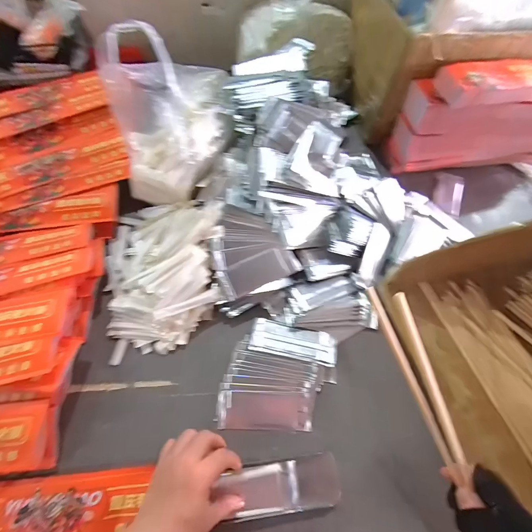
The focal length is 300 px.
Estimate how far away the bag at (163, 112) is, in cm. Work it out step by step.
Endpoints: (136, 20), (187, 201)
Real size ~ 27.3 cm
Size in the image = sqrt((187 - 136)**2 + (201 - 20)**2) = 188 px
Depth = focal length * real size / size in the image = 300 * 27.3 / 188 = 43.6 cm
